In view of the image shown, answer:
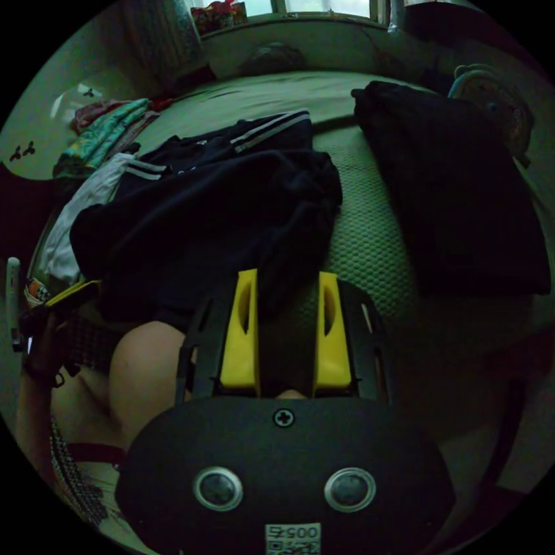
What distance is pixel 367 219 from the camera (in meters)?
0.203

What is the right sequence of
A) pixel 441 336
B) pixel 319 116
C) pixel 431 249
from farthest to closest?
pixel 319 116 → pixel 441 336 → pixel 431 249

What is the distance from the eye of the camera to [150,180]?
0.311 meters

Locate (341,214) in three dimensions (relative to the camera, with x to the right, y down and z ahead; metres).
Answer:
(0.079, -0.079, 0.212)

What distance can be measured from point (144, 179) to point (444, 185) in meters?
0.520

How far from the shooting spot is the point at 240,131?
0.318m

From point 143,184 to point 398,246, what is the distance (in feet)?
1.605

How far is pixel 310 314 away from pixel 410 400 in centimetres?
14.2

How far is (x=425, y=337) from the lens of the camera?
0.145 meters

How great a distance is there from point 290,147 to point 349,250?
0.689ft

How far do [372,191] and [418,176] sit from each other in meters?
0.093

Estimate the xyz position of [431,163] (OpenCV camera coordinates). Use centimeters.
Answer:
(14.5, -11.1, 11.6)

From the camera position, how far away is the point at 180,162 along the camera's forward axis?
12.69 inches

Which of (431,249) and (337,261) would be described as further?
(337,261)

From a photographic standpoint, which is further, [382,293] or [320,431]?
[382,293]

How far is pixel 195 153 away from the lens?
327 millimetres

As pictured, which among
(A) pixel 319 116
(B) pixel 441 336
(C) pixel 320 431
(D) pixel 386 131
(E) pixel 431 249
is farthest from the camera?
(A) pixel 319 116

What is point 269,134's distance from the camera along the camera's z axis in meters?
0.272

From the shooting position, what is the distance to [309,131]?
268 mm

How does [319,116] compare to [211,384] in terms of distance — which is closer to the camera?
[211,384]

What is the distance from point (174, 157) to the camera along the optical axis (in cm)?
33.6

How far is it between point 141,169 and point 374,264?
1.687 feet

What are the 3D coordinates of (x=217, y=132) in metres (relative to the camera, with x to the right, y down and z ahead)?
(-0.152, -0.352, 0.353)
